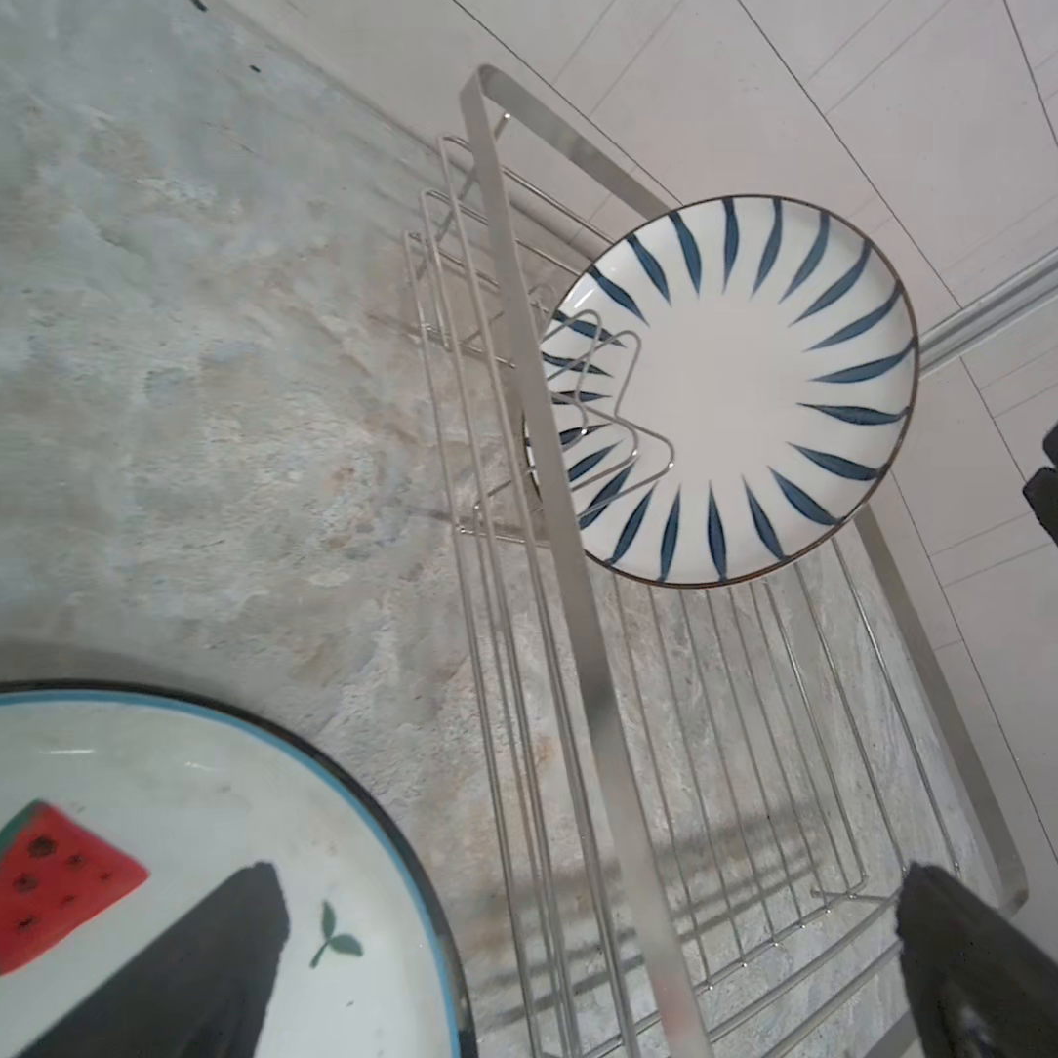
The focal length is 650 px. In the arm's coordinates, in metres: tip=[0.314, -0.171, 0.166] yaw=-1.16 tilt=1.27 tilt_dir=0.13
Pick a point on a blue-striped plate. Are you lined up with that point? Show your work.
Blue-striped plate: at (741, 323)
Going straight down, the gripper lands at: (195, 1011)
Gap right in the picture: about 0.124 m
Gap up in the picture: about 0.273 m
Picture right, in the arm's axes = (cos(yaw), sin(yaw)) = (cos(-1.16), sin(-1.16)) = (0.399, -0.917)
Picture up, in the arm's axes = (-sin(yaw), cos(yaw)) = (0.917, 0.399)
Move = gap right * picture right + gap up * picture up = 0.124 * (0.399, -0.917) + 0.273 * (0.917, 0.399) = (0.300, -0.005) m
Goal = tip + move = (0.314, -0.171) + (0.300, -0.005) = (0.614, -0.176) m
Length of the move = sqrt(0.300^2 + (-0.005)^2) = 0.300 m
Lined up (within 0.02 m)? 0.300 >= 0.02, so no
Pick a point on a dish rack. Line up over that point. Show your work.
Dish rack: at (753, 710)
Going straight down, the gripper lands at: (195, 1011)
Gap right in the picture: about 0.301 m
Gap up in the picture: about 0.177 m
Picture right, in the arm's axes = (cos(yaw), sin(yaw)) = (cos(-1.16), sin(-1.16)) = (0.399, -0.917)
Picture up, in the arm's axes = (-sin(yaw), cos(yaw)) = (0.917, 0.399)
Move = gap right * picture right + gap up * picture up = 0.301 * (0.399, -0.917) + 0.177 * (0.917, 0.399) = (0.282, -0.205) m
Goal = tip + move = (0.314, -0.171) + (0.282, -0.205) = (0.596, -0.376) m
Length of the move = sqrt(0.282^2 + (-0.205)^2) = 0.349 m
Lined up to begin with (within 0.02 m)? 0.349 >= 0.02, so no
